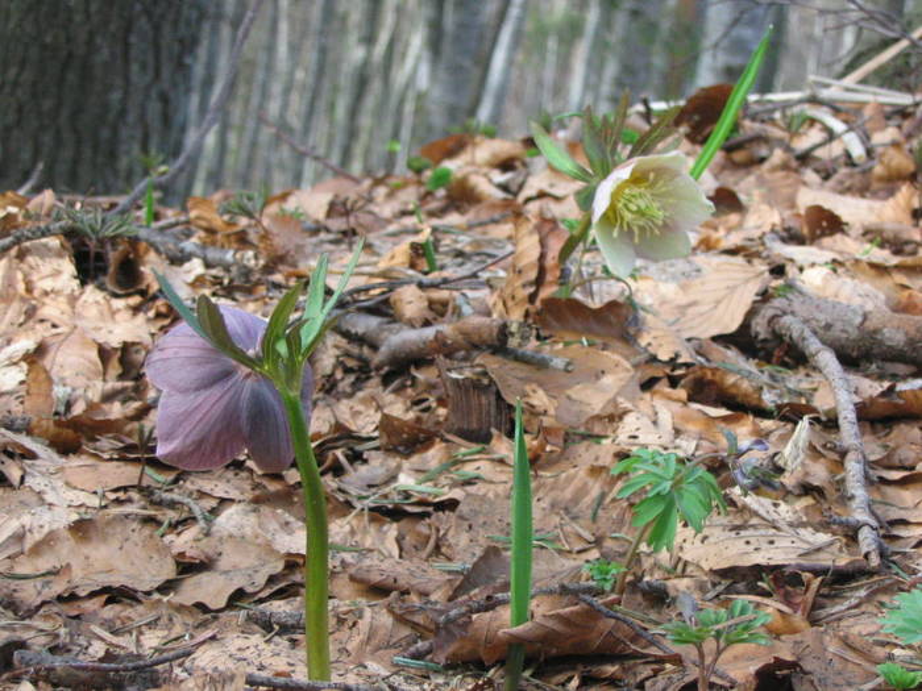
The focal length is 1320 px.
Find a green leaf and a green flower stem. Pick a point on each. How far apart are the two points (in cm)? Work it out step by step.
Green leaf: pixel (520, 527), depth ~ 46.0 cm
Green flower stem: pixel (314, 544), depth ~ 45.3 cm
Offset across the image ~ 7.2 cm
Depth offset = 46.0 - 45.3 = 0.7 cm
Total distance = sqrt(offset across the image**2 + depth offset**2) = sqrt(7.2**2 + 0.7**2) = 7.2 cm
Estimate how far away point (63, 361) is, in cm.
75.3
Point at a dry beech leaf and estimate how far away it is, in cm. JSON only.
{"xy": [759, 538], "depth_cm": 58.7}
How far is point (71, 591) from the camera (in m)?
0.549
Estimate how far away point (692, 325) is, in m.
0.799
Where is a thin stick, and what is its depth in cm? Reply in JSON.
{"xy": [847, 431], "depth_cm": 64.9}
